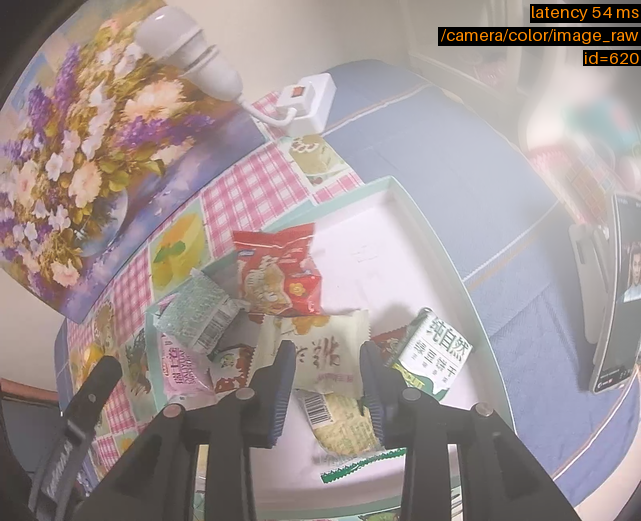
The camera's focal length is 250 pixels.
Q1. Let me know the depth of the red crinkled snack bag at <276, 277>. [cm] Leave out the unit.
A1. 16.1

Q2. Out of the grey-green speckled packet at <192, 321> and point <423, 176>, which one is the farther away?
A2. point <423, 176>

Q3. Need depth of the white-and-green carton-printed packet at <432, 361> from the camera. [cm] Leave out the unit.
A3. 12.6

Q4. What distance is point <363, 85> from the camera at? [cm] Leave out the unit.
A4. 26.5

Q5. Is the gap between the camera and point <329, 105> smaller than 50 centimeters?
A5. yes

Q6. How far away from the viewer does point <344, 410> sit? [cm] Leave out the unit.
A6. 14.5

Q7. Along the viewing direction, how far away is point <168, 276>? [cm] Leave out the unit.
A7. 26.6

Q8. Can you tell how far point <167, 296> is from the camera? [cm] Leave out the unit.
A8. 21.6

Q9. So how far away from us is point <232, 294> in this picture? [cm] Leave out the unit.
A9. 22.1

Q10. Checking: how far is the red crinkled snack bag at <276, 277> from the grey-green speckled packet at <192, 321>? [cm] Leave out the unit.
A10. 7.9

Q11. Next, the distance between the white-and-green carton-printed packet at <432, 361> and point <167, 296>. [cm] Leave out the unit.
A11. 24.3

